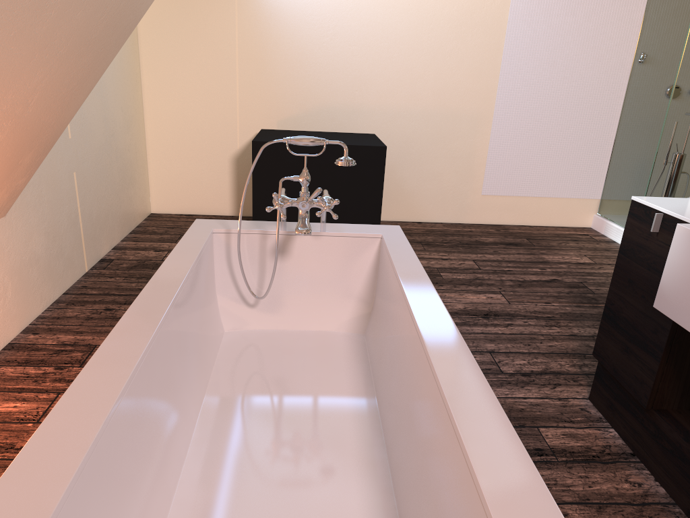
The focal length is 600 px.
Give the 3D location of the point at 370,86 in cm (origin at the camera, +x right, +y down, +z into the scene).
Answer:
(20, -158, 482)

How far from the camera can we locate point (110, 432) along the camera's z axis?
1038 mm

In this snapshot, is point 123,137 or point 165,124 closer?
point 123,137

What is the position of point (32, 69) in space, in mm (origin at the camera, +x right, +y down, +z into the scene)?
(-929, -633, 1776)

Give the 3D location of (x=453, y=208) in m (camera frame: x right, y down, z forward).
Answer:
(0.95, -0.65, 5.22)

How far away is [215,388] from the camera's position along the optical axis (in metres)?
1.84

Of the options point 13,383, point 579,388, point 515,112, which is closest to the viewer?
point 13,383

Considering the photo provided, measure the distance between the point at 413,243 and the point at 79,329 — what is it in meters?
2.53

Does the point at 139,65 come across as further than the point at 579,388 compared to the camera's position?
Yes

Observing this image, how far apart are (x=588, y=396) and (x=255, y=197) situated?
2424 millimetres

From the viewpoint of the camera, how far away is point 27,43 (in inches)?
63.9

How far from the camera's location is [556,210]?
5.28m

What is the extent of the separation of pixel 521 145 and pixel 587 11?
111cm

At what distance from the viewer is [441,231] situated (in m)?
4.98

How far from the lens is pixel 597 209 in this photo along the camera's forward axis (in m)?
5.30

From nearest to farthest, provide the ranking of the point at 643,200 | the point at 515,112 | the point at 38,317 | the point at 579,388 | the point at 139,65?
the point at 643,200
the point at 579,388
the point at 38,317
the point at 139,65
the point at 515,112

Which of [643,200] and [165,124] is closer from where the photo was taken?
[643,200]

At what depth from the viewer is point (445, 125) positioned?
4954 millimetres

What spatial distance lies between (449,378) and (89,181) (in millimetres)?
3108

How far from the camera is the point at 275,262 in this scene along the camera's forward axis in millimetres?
2040

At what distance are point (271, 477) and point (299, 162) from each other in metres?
2.75

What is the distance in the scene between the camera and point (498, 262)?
4.22 m

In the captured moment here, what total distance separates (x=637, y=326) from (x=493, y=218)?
330cm
